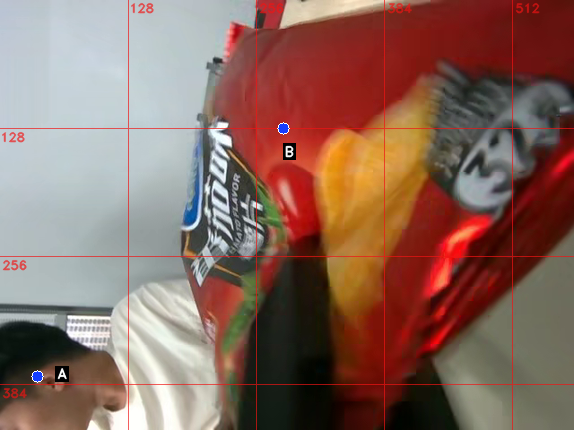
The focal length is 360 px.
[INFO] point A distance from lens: 0.704 metres
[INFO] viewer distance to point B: 0.096 metres
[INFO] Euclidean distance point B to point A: 0.859 metres
